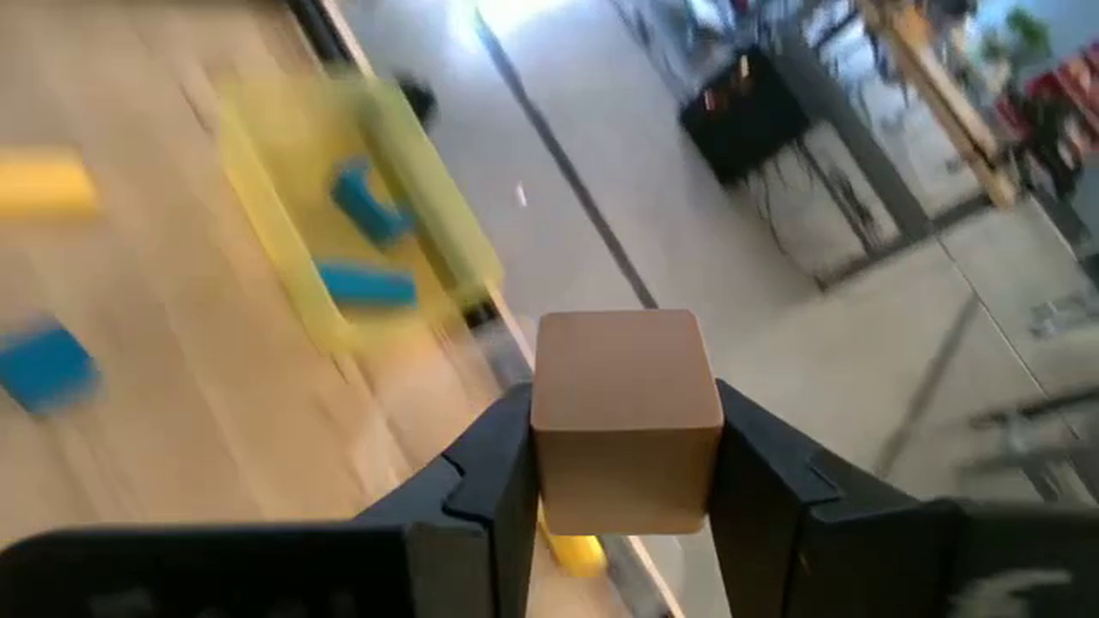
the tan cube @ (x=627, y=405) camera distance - 3.6 in
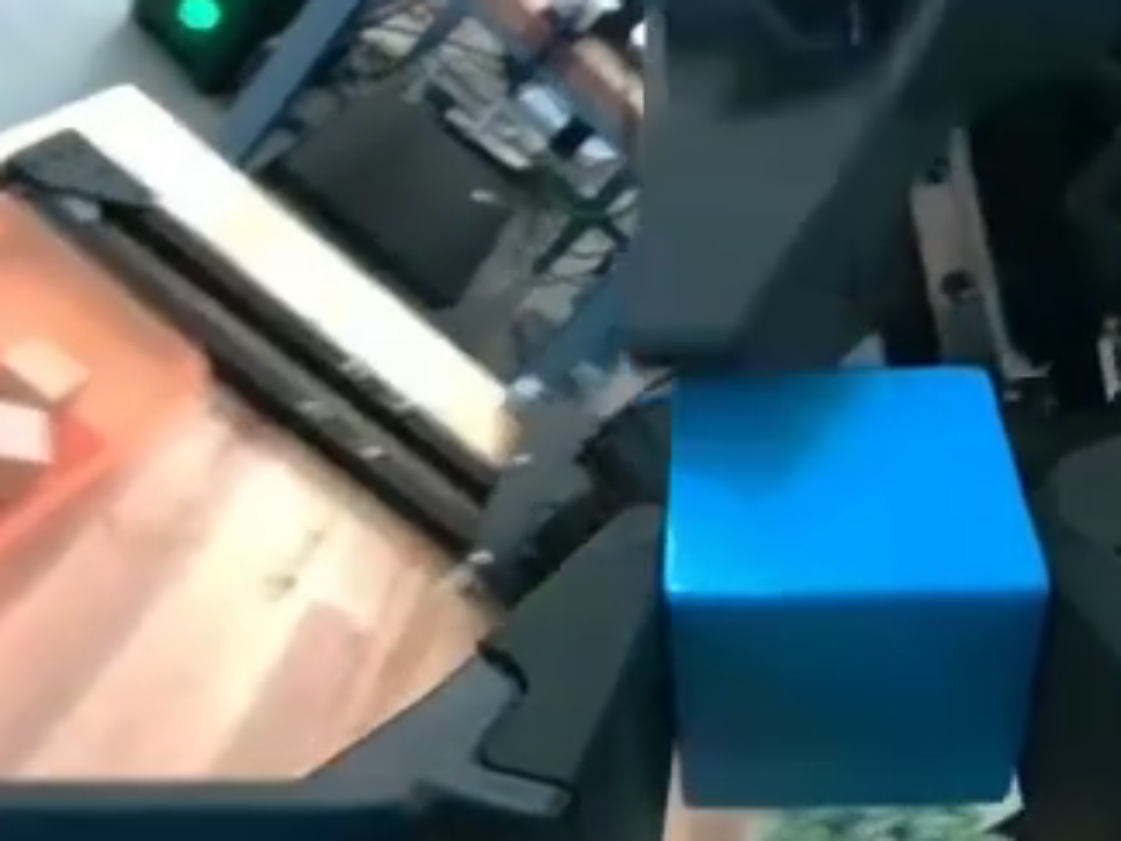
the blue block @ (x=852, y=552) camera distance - 3.4 in
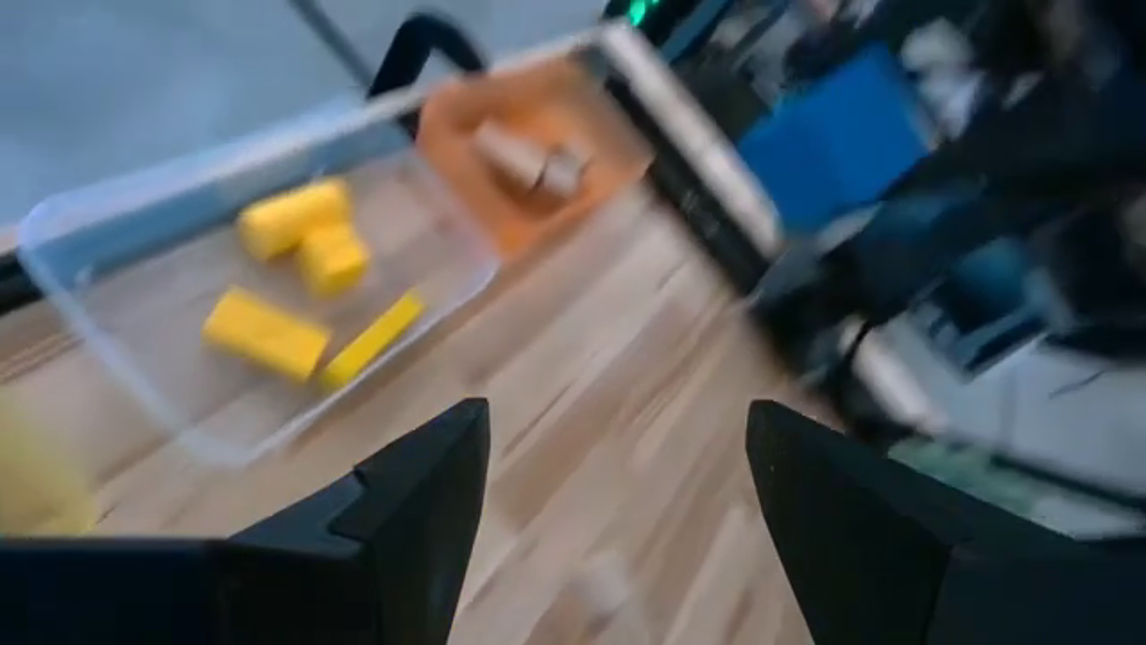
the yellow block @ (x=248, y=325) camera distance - 12.7 in
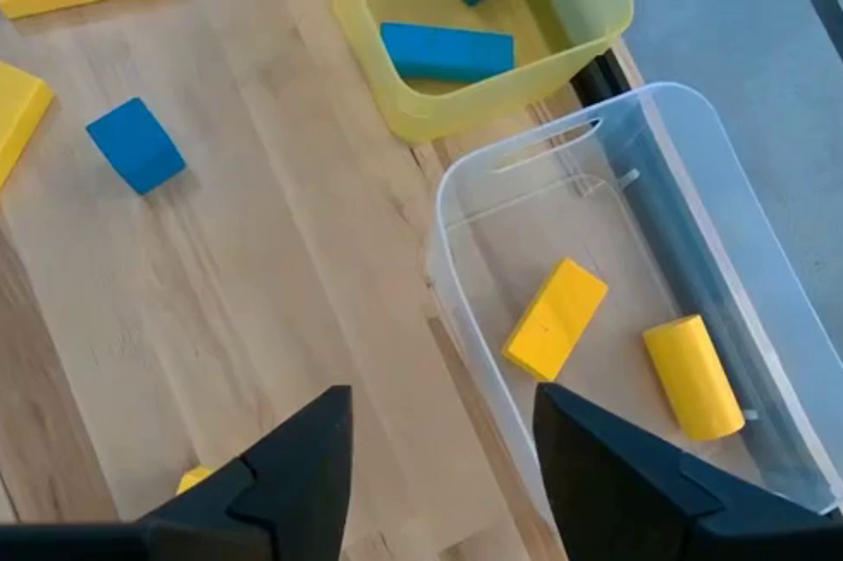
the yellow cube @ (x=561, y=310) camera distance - 11.6 in
